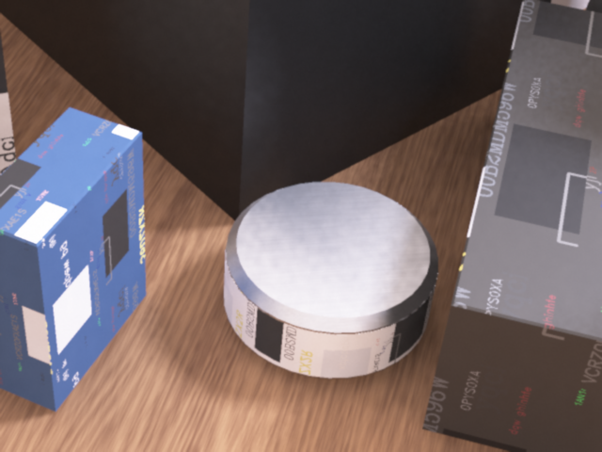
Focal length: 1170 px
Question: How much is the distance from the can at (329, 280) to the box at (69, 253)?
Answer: ~10.3 centimetres

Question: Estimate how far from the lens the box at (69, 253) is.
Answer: Depth: 40.3 centimetres.

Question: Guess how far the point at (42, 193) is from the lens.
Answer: Close to 39.7 centimetres.

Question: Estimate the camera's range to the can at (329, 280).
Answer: I'd say 45.0 centimetres.

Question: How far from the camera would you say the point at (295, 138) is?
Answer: I'd say 51.3 centimetres.

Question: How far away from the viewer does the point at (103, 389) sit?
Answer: Around 44.8 centimetres.

